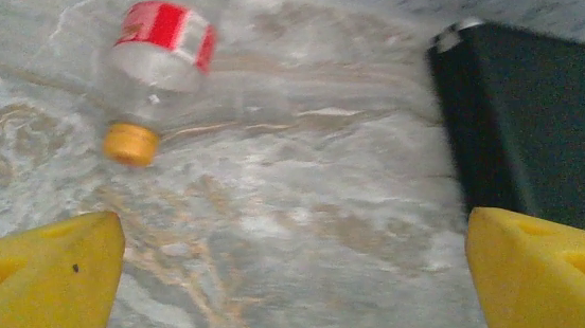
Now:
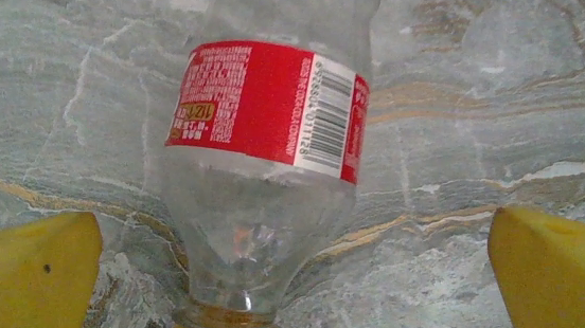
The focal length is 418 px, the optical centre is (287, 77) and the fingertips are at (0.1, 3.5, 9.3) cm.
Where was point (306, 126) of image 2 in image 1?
[183, 37]
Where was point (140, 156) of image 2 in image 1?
[91, 66]
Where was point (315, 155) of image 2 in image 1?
[185, 49]
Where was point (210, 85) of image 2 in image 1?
[140, 18]
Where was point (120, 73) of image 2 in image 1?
[83, 22]
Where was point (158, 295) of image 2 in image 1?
[95, 137]
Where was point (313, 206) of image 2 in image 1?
[182, 74]
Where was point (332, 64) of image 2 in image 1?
[197, 16]
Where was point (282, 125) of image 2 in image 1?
[172, 34]
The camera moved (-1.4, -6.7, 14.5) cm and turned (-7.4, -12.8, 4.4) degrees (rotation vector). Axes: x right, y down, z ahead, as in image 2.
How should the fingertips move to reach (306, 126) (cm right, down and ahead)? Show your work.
Same point in image 1: (183, 37)
Lens distortion: small
Corrected for the turn = (183, 37) rotated by (7.4, 12.8, -4.4) degrees = (273, -12)
Shift in y = -12 − 126 = -138 px
Pixels from centre = -12 − 77 = -89 px
Depth = (focal length × move down − pixels from centre × move ahead) / shift = (418 × (-6.7) − (-89) × 14.5) / (-138) = (-2800.6 − (-1290.5)) / (-138) = -1510.1 / (-138) = 10.9 cm
Right of the camera = (x − centre x) × depth / focal length = (306 − 287) × 10.9 / 418 = 0.5 cm
Down from the camera = (y − centre y) × depth / focal length = (126 − 77) × 10.9 / 418 = 1.3 cm
Offset = (right, down, depth) − fingertips = (0.5, 1.3, 10.9) − (0.1, 3.5, 9.3) = (0.4, -2.2, 1.6) cm
Would closing now pinch that exact spot? no
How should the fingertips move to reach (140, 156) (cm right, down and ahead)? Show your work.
Same point in image 1: (91, 66)
Lens distortion: small
Corrected for the turn = (91, 66) rotated by (7.4, 12.8, -4.4) degrees = (192, 25)
Shift in y = 25 − 156 = -131 px
Pixels from centre = 25 − 77 = -52 px
Depth = (focal length × move down − pixels from centre × move ahead) / shift = (418 × (-6.7) − (-52) × 14.5) / (-131) = (-2800.6 − (-754)) / (-131) = -2046.6 / (-131) = 15.6 cm
Right of the camera = (x − centre x) × depth / focal length = (140 − 287) × 15.6 / 418 = -5.5 cm
Down from the camera = (y − centre y) × depth / focal length = (156 − 77) × 15.6 / 418 = 2.9 cm
Offset = (right, down, depth) − fingertips = (-5.5, 2.9, 15.6) − (0.1, 3.5, 9.3) = (-5.6, -0.6, 6.3) cm
Would closing now pinch that exact spot? no
